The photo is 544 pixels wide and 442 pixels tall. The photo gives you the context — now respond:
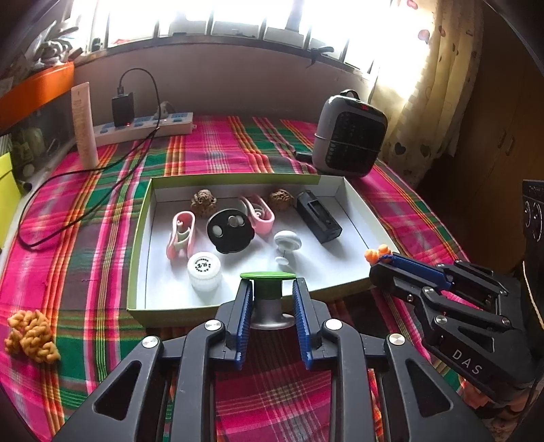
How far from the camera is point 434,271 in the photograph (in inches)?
4.63

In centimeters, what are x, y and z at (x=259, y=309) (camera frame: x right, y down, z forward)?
(-0.6, 4.2, 10.6)

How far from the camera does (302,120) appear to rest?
587 mm

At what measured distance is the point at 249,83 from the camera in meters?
0.46

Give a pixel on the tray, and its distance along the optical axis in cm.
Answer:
[176,314], 11.5 cm

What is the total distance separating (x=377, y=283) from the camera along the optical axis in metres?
0.14

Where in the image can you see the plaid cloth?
(85, 210)

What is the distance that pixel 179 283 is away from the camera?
158 mm

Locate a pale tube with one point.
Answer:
(85, 125)

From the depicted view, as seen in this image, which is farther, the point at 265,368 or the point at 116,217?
the point at 116,217

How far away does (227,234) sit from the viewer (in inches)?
7.20

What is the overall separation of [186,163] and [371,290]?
0.29 meters

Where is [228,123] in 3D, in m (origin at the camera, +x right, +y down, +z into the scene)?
(-0.099, -0.245, 0.425)

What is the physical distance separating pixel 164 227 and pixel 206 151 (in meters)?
0.18

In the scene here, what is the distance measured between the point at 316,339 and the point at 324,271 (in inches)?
5.18

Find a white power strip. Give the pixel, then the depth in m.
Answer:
(145, 125), 0.312 m

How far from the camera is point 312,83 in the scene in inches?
19.92

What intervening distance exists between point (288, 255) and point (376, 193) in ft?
0.76

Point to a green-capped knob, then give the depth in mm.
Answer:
(268, 283), 110 mm

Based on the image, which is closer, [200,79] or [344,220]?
[344,220]

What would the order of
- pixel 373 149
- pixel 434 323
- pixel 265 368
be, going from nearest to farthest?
pixel 434 323 → pixel 265 368 → pixel 373 149

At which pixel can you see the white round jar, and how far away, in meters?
[203, 271], 0.151 meters

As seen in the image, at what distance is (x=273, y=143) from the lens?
37.9 cm
